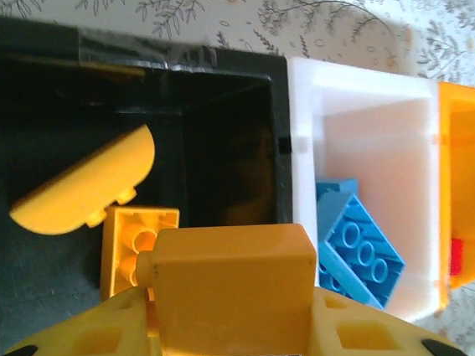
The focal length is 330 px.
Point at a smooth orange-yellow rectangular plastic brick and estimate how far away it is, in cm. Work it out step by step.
Location: (214, 278)
Opposite edges: (154, 295), (312, 288)
Apparent span = √((312 − 154)² + (295 − 288)²) = 158 px
True span ≈ 3.7 cm
Depth = focal length × true span / apparent span = 330 × 3.7 / 158 = 7.7 cm
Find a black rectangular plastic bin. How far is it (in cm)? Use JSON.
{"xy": [43, 93], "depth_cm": 12.0}
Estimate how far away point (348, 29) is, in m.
0.27
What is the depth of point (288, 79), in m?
0.13
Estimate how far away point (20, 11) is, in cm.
14.5
